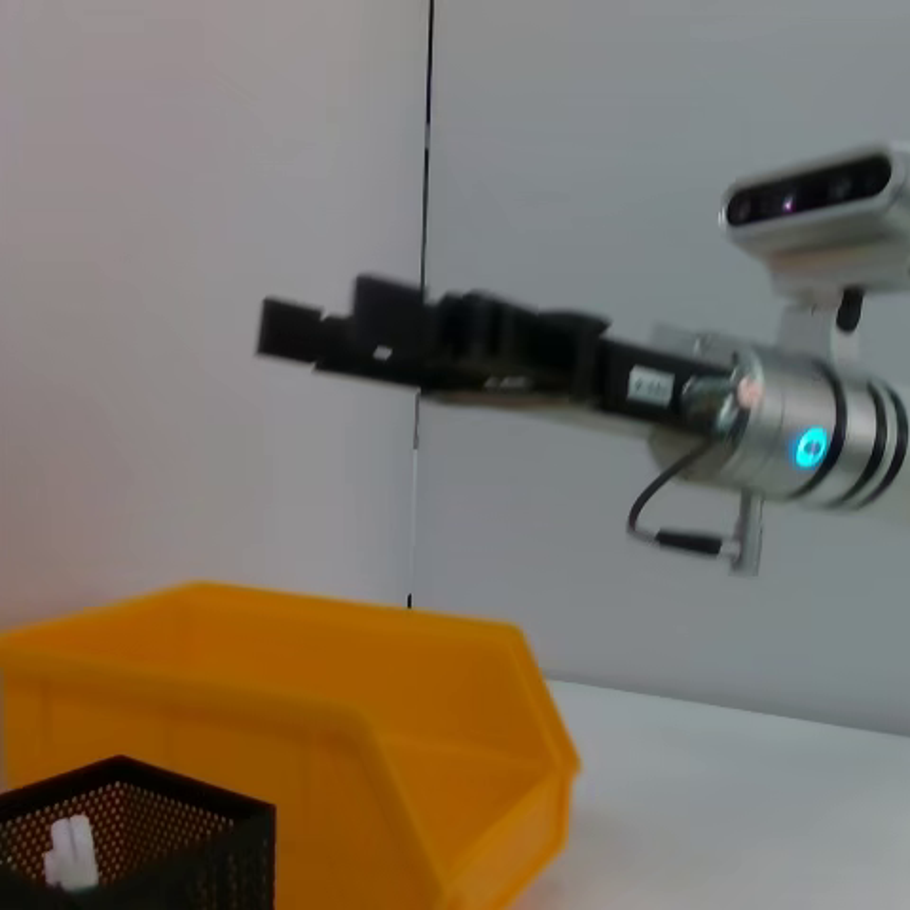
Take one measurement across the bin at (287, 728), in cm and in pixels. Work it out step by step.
Real size ≈ 24.1 cm
Edge pixels: (2, 712), (571, 790)
Apparent size = √((571 - 2)² + (790 - 712)²) = 574 px
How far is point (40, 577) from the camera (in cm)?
56.7
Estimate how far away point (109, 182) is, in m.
0.584
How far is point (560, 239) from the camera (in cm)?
85.5
